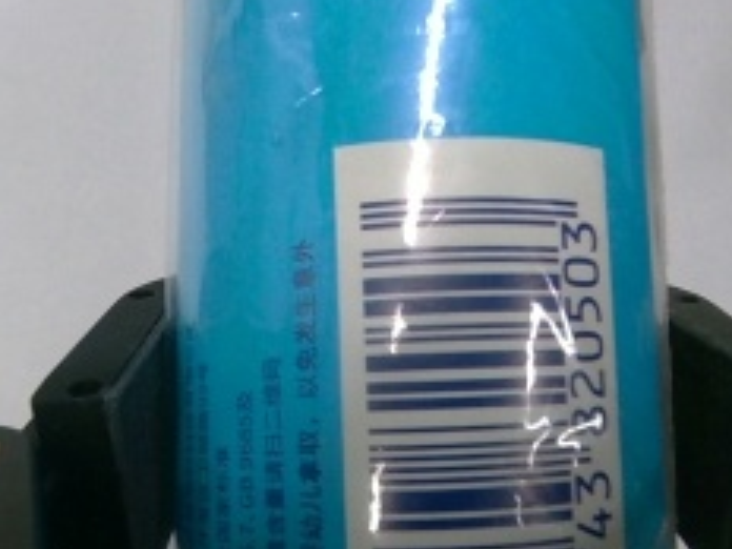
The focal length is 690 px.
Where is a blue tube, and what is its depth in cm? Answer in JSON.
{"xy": [421, 342], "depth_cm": 6.8}
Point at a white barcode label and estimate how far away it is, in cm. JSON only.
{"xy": [474, 436], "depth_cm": 6.7}
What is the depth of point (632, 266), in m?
0.075
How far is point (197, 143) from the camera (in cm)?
8.2
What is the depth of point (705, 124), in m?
0.222
